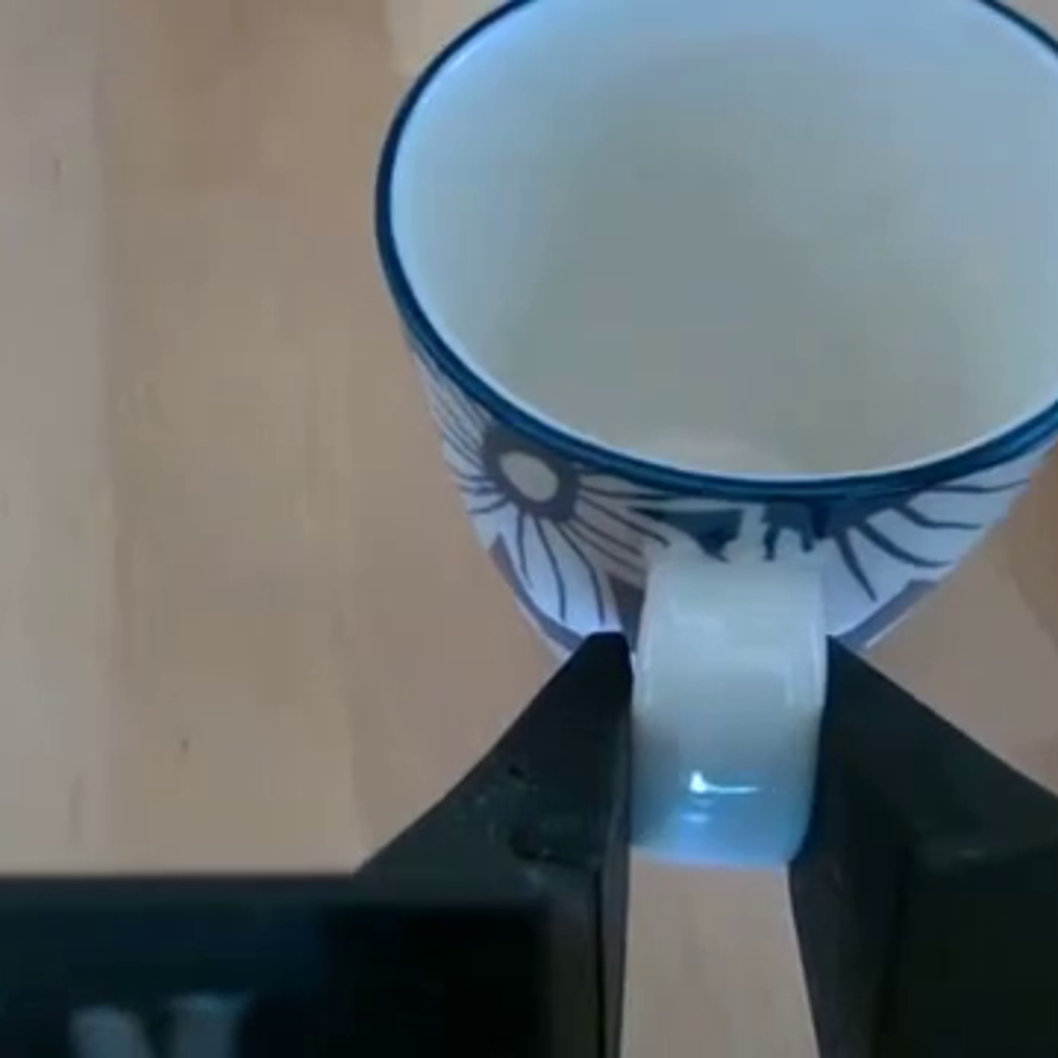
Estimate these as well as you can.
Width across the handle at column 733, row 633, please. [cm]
1.6 cm
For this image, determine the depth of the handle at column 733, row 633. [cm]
9.0 cm
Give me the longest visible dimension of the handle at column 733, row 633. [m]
0.029 m
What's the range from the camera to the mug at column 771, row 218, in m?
0.138 m
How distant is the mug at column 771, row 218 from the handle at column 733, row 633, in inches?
2.9 in
